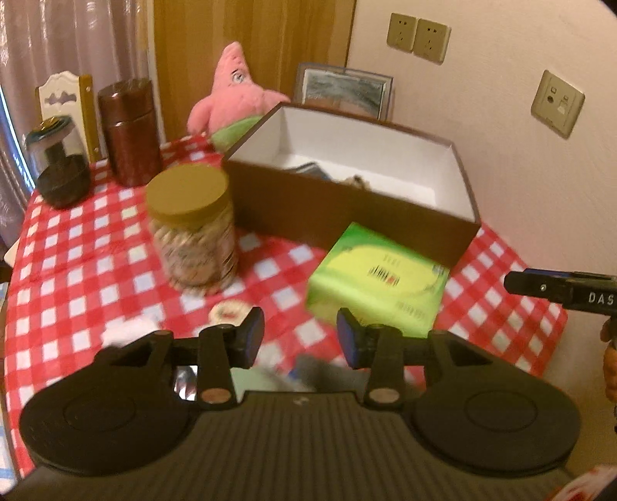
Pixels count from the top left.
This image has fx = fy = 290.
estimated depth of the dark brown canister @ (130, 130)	415 millimetres
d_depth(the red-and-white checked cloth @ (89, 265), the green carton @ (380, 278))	68 millimetres
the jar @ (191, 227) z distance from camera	276 millimetres
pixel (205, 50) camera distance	505 millimetres
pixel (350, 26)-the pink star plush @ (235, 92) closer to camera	the pink star plush @ (235, 92)
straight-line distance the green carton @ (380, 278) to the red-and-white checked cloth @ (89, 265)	407 millimetres
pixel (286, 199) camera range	367 millimetres
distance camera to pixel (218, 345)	86 millimetres
